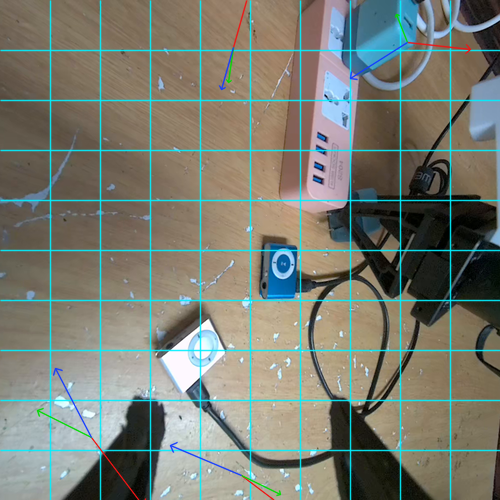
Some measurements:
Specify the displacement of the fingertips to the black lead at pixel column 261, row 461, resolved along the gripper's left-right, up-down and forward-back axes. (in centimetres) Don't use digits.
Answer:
right two centimetres, down fifteen centimetres and forward seven centimetres
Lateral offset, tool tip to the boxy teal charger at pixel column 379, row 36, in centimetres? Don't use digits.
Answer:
right ten centimetres
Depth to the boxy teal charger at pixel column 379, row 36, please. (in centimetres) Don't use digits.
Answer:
twenty centimetres
